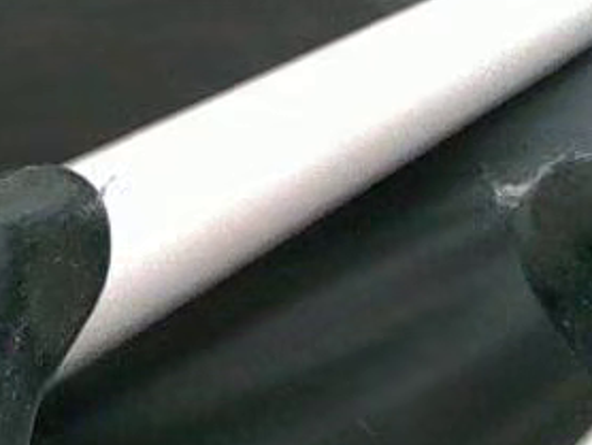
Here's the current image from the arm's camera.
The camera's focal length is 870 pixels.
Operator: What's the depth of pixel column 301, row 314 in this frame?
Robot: Estimated at 0.21 m.
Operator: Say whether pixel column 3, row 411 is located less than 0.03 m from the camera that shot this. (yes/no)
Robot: No
